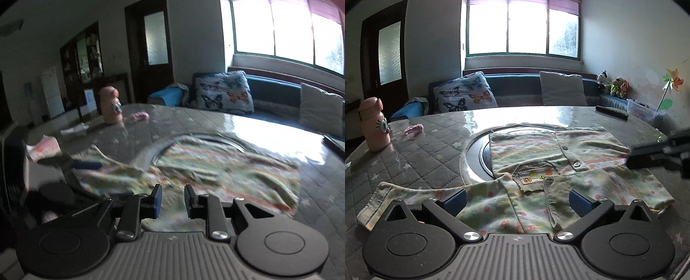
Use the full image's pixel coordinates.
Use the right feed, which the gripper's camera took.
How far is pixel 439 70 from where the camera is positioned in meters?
1.665

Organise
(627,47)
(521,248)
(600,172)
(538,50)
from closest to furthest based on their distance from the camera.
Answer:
(521,248), (600,172), (627,47), (538,50)

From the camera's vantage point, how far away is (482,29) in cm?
207.6

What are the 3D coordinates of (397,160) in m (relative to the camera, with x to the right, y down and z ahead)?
(-0.289, 0.021, 0.303)

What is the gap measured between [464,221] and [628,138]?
49.4cm

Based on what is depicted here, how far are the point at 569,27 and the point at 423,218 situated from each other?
338.1cm

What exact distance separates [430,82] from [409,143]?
1.799 metres

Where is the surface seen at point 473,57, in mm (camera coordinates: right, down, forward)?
(-725, -1525, 2180)

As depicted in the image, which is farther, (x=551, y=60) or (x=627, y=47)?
(x=551, y=60)

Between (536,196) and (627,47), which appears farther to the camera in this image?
(627,47)

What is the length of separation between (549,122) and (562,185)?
12.01 inches

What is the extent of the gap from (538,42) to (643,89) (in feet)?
6.269

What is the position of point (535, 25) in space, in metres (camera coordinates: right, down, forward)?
(0.311, -2.233, 2.164)

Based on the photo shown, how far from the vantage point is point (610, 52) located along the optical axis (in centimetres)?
177.6

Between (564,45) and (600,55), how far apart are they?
751 millimetres

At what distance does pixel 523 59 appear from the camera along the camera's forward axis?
7.708ft

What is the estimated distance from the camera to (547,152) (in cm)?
34.8

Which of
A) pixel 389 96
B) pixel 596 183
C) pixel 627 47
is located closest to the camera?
pixel 596 183

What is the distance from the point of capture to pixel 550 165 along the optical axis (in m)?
0.297

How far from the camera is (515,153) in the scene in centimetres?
34.3

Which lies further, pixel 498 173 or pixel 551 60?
pixel 551 60

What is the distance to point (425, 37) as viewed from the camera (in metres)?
1.375

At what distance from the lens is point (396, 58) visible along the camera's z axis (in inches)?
63.81
